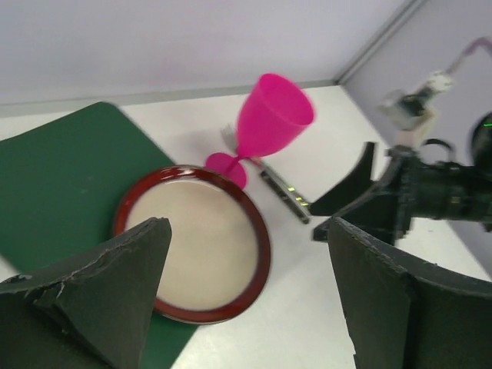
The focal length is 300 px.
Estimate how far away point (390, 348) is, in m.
0.083
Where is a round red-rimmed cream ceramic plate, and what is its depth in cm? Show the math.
Position in the image: (216, 270)
Edge pixels: (159, 169), (236, 315)
Size in pixels = √((236 - 159)² + (315 - 169)²) = 165 px
True size ≈ 20.0 cm
Depth = focal length × true size / size in pixels = 300 × 20.0 / 165 = 36.4 cm
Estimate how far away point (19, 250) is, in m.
0.284
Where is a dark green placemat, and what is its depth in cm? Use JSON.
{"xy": [67, 171], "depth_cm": 34.7}
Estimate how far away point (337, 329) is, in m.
0.429
